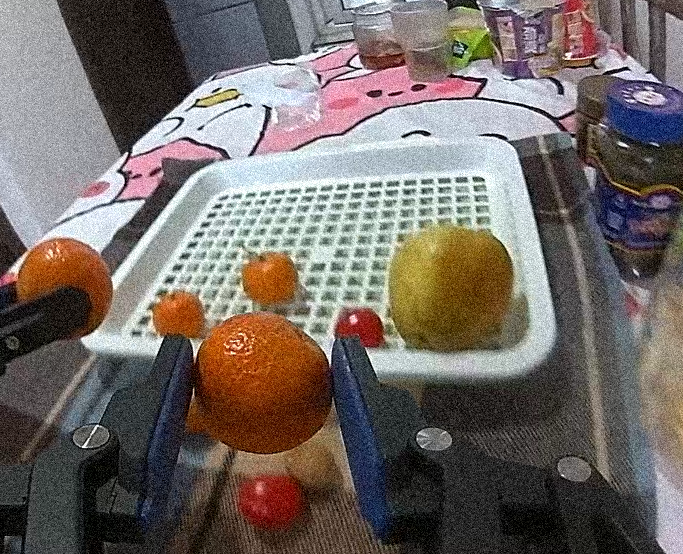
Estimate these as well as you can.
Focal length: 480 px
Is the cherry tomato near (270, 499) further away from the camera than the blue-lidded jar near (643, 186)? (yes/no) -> No.
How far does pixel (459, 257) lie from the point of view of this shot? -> Approximately 24.1 cm.
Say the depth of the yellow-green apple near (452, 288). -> Approximately 23.7 cm.
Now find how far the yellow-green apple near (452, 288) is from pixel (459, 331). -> Approximately 2.2 cm.
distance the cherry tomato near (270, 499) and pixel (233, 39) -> Approximately 247.5 cm.
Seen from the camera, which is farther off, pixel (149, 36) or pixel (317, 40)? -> Pixel (317, 40).
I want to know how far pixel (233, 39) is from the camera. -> Approximately 222.9 cm.
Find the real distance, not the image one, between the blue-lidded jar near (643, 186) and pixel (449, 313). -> Approximately 15.5 cm.
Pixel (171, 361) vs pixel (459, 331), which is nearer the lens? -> Pixel (171, 361).
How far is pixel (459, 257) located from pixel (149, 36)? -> Approximately 247.5 cm.
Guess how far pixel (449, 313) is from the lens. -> Approximately 23.7 cm.
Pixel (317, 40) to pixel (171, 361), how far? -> Approximately 307.7 cm.
